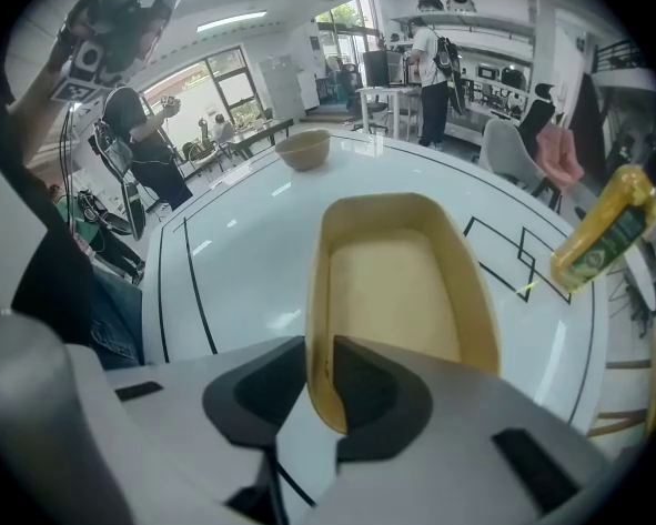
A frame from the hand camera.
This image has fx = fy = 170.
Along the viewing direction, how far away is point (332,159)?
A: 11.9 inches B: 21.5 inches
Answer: A
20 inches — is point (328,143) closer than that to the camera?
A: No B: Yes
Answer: B
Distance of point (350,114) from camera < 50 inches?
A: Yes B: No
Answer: B
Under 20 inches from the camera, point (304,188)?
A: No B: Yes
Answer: B
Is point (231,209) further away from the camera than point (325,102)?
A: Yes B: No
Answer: B
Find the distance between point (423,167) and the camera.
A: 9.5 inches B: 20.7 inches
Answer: A
